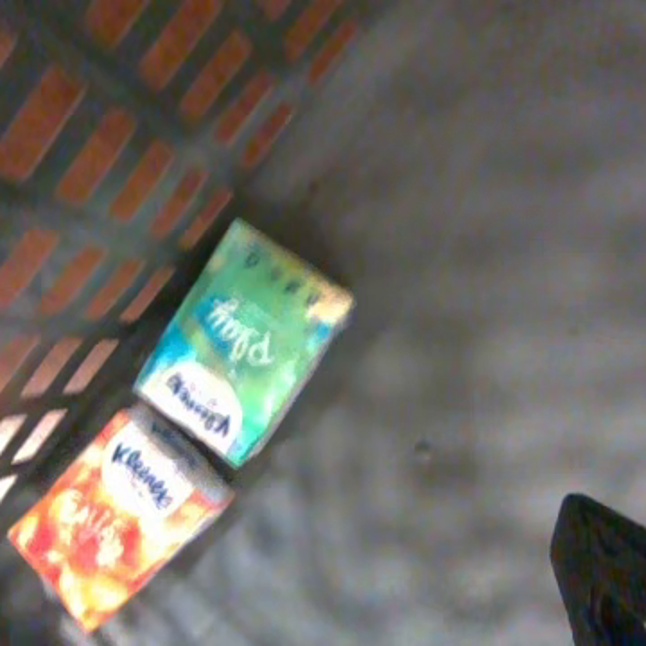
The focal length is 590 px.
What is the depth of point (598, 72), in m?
0.204
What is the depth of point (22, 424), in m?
0.211
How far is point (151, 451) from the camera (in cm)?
21.6
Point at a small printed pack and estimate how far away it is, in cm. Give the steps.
Position in the image: (137, 496)
Edge pixels: (46, 578), (189, 445)
Span in pixels = sqrt((189 - 46)**2 + (578 - 445)**2) = 195 px
Physical span ~ 7.7 cm
Depth = focal length * physical span / span in pixels = 590 * 7.7 / 195 = 23.3 cm
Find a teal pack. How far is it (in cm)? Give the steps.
Position in the image: (261, 316)
Edge pixels: (186, 428), (298, 259)
Span in pixels = sqrt((298 - 186)**2 + (428 - 259)**2) = 203 px
Physical span ~ 7.4 cm
Depth = focal length * physical span / span in pixels = 590 * 7.4 / 203 = 21.5 cm
